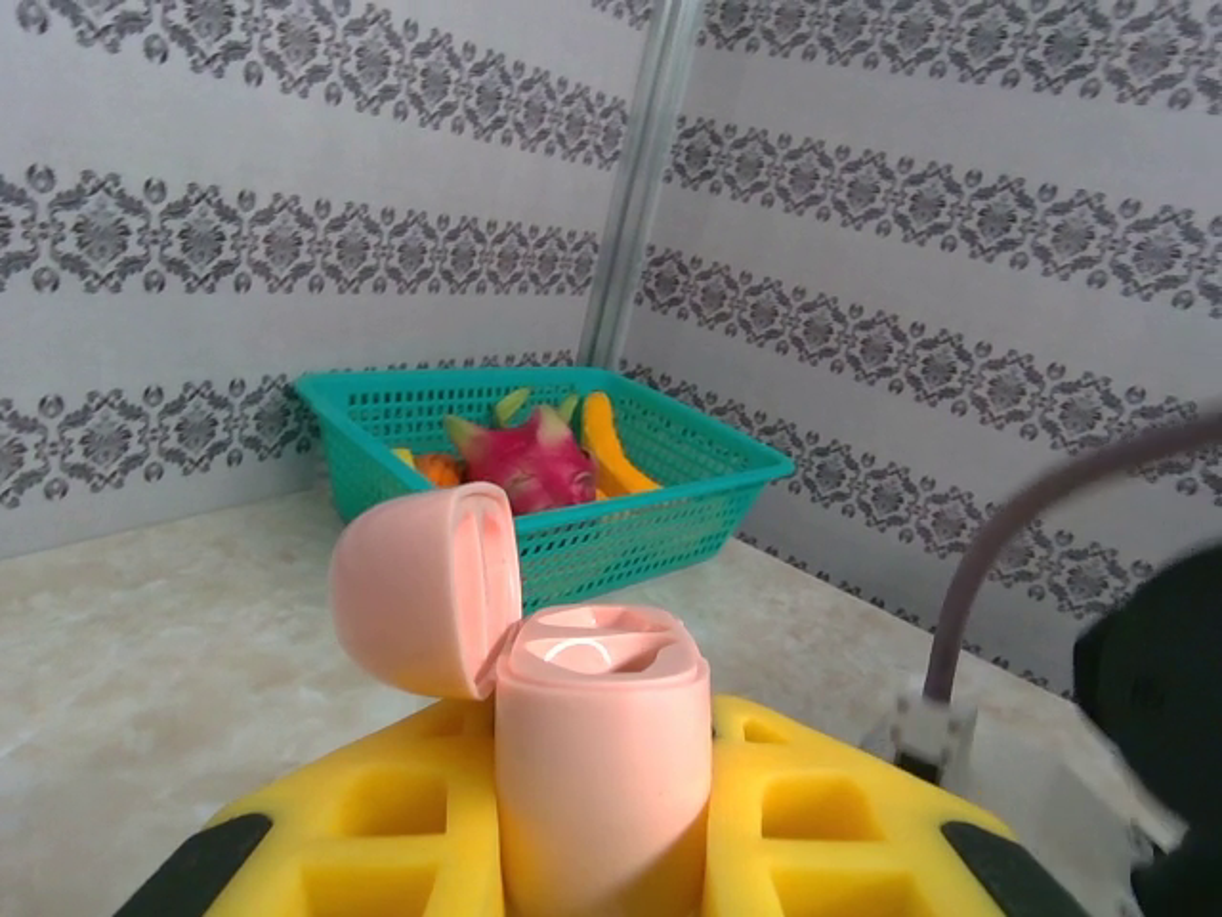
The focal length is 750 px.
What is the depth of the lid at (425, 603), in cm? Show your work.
True size ≈ 2.0 cm
Edge pixels: (425, 493), (425, 694)
Size in pixels = 694 - 493 = 201 px
Depth = focal length × true size / size in pixels = 750 × 2.0 / 201 = 7.5 cm
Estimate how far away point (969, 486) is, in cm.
68.4
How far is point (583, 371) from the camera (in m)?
0.777
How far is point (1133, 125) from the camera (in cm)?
57.0
